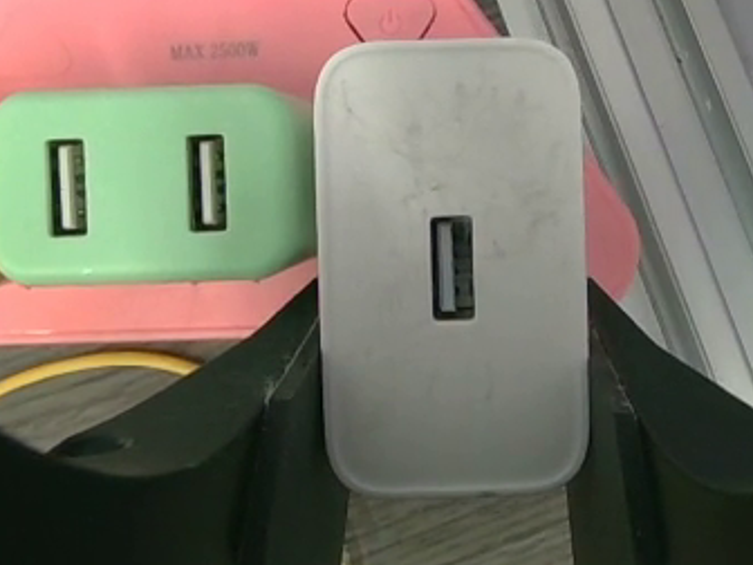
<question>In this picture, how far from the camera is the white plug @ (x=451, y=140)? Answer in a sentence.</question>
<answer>From where the picture was taken, the white plug @ (x=451, y=140) is about 10.2 cm away.</answer>
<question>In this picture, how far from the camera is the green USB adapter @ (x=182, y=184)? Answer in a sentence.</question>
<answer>From where the picture was taken, the green USB adapter @ (x=182, y=184) is about 11.0 cm away.</answer>
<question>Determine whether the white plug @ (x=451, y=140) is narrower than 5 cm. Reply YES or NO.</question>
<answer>YES.</answer>
